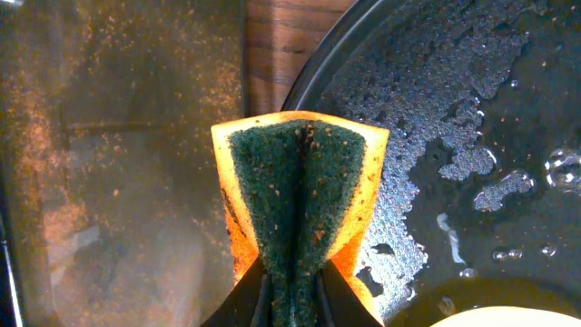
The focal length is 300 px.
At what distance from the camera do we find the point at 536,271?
0.179m

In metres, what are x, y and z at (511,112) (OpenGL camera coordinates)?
(0.122, 0.029, -0.163)

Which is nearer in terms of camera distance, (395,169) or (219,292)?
(395,169)

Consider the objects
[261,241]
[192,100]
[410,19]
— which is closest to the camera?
[261,241]

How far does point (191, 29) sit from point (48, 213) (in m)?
0.158

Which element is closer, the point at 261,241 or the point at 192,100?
the point at 261,241

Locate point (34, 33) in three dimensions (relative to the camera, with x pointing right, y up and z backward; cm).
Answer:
(-15.9, 8.1, -17.9)

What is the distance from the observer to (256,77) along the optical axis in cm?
17.5

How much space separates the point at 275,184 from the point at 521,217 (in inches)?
6.80

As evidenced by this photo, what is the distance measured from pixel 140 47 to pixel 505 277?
0.264m

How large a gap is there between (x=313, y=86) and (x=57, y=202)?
0.613 feet

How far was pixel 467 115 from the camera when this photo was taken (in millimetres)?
165

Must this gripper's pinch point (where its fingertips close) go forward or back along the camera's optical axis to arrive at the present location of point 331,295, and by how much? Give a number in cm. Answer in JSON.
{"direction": "back", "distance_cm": 3.0}

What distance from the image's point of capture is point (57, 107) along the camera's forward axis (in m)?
0.186

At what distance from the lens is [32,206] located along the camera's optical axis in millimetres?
199

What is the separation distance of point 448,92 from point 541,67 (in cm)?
4.9

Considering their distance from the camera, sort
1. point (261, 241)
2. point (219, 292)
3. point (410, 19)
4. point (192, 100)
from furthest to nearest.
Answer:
point (219, 292), point (192, 100), point (410, 19), point (261, 241)

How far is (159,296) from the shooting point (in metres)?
0.204

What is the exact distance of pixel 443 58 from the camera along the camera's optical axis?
16.1 cm

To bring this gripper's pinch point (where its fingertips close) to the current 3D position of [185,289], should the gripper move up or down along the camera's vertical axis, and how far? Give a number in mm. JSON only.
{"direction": "down", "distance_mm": 52}

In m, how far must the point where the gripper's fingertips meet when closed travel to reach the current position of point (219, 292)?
0.127

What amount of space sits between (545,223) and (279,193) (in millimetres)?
183

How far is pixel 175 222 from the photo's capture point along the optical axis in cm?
19.4

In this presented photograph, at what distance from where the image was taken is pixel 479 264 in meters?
0.181

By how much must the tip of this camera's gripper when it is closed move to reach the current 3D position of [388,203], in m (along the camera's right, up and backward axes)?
(0.059, 0.010, -0.083)

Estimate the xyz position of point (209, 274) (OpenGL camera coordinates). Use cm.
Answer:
(-5.6, -7.4, -19.8)

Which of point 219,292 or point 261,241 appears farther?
point 219,292
